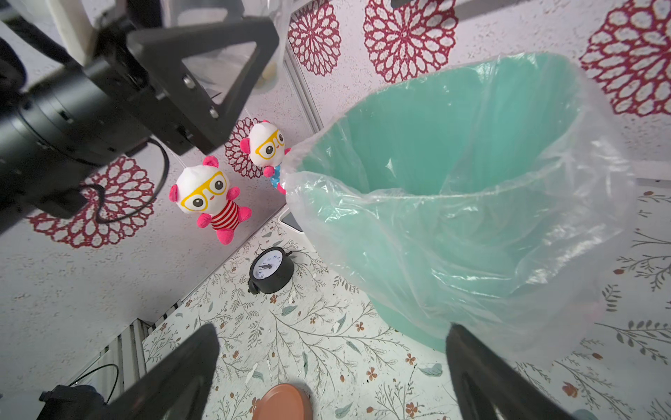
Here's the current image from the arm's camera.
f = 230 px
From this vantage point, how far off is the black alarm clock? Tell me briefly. 495 millimetres or so.
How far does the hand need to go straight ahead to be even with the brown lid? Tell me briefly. Approx. 108 millimetres.
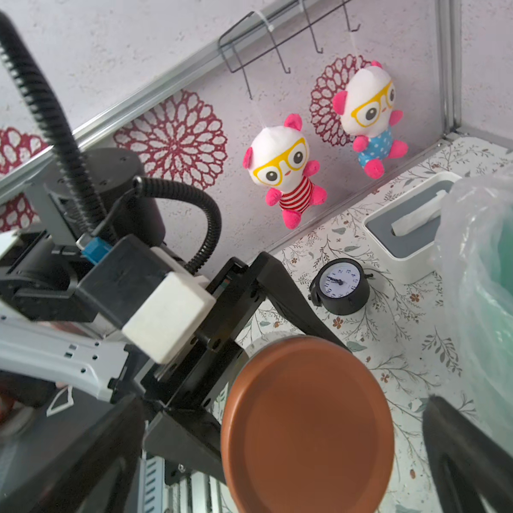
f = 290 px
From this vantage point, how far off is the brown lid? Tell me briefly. 134 millimetres or so.
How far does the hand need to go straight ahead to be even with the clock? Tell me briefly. Approx. 345 millimetres.
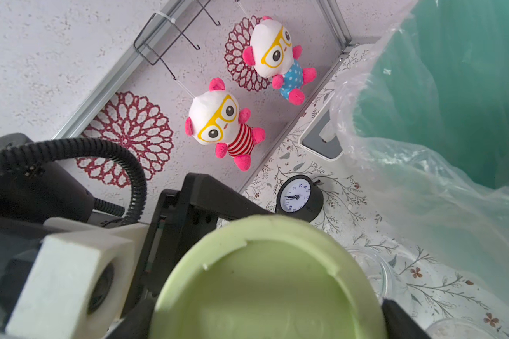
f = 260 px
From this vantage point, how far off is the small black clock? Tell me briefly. 514 millimetres or so.
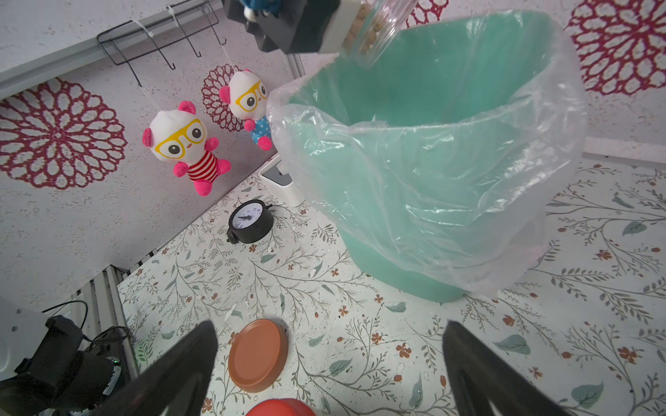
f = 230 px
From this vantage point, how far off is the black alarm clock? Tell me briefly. 498 millimetres or so.
